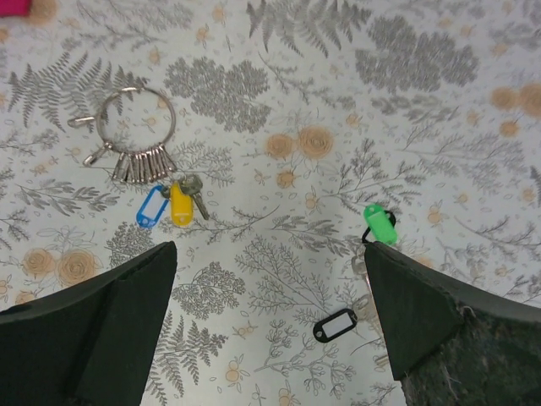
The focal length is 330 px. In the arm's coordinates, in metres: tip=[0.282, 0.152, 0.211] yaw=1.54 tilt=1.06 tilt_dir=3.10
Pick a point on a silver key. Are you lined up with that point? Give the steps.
Silver key: at (190, 185)
Going straight down, the gripper lands at: (269, 261)
Gap right in the picture ≈ -0.086 m
Gap up in the picture ≈ 0.080 m
Picture right, in the arm's axes = (cos(yaw), sin(yaw)) = (cos(1.54), sin(1.54)) = (0.031, 1.000)
Picture up, in the arm's axes = (-sin(yaw), cos(yaw)) = (-1.000, 0.031)
Move = gap right × picture right + gap up × picture up = -0.086 × (0.031, 1.000) + 0.080 × (-1.000, 0.031) = (-0.083, -0.084) m
Goal = tip + move = (0.282, 0.152) + (-0.083, -0.084) = (0.199, 0.068) m
Distance to move = √((-0.083)² + (-0.084)²) = 0.118 m
Lined up (within 0.02 m)? 0.118 ≥ 0.02, so no
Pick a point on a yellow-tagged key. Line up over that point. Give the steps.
Yellow-tagged key: at (181, 202)
Going straight down, the gripper lands at: (269, 261)
Gap right in the picture ≈ -0.094 m
Gap up in the picture ≈ 0.061 m
Picture right, in the arm's axes = (cos(yaw), sin(yaw)) = (cos(1.54), sin(1.54)) = (0.031, 1.000)
Picture up, in the arm's axes = (-sin(yaw), cos(yaw)) = (-1.000, 0.031)
Move = gap right × picture right + gap up × picture up = -0.094 × (0.031, 1.000) + 0.061 × (-1.000, 0.031) = (-0.064, -0.092) m
Goal = tip + move = (0.282, 0.152) + (-0.064, -0.092) = (0.218, 0.060) m
Distance to move = √((-0.064)² + (-0.092)²) = 0.112 m
Lined up before the move (within 0.02 m)? 0.112 ≥ 0.02, so no
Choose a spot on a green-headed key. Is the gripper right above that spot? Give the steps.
Green-headed key: at (384, 232)
Going straight down, the gripper lands at: (269, 261)
Gap right in the picture ≈ 0.123 m
Gap up in the picture ≈ 0.031 m
Picture right, in the arm's axes = (cos(yaw), sin(yaw)) = (cos(1.54), sin(1.54)) = (0.031, 1.000)
Picture up, in the arm's axes = (-sin(yaw), cos(yaw)) = (-1.000, 0.031)
Move = gap right × picture right + gap up × picture up = 0.123 × (0.031, 1.000) + 0.031 × (-1.000, 0.031) = (-0.027, 0.124) m
Goal = tip + move = (0.282, 0.152) + (-0.027, 0.124) = (0.255, 0.276) m
Distance to move = √((-0.027)² + 0.124²) = 0.127 m
Lined up (within 0.02 m)? 0.127 ≥ 0.02, so no
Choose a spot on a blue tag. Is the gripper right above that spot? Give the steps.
Blue tag: at (149, 215)
Going straight down, the gripper lands at: (269, 261)
Gap right in the picture ≈ -0.128 m
Gap up in the picture ≈ 0.048 m
Picture right, in the arm's axes = (cos(yaw), sin(yaw)) = (cos(1.54), sin(1.54)) = (0.031, 1.000)
Picture up, in the arm's axes = (-sin(yaw), cos(yaw)) = (-1.000, 0.031)
Move = gap right × picture right + gap up × picture up = -0.128 × (0.031, 1.000) + 0.048 × (-1.000, 0.031) = (-0.052, -0.127) m
Goal = tip + move = (0.282, 0.152) + (-0.052, -0.127) = (0.230, 0.025) m
Distance to move = √((-0.052)² + (-0.127)²) = 0.137 m
Lined up (within 0.02 m)? 0.137 ≥ 0.02, so no
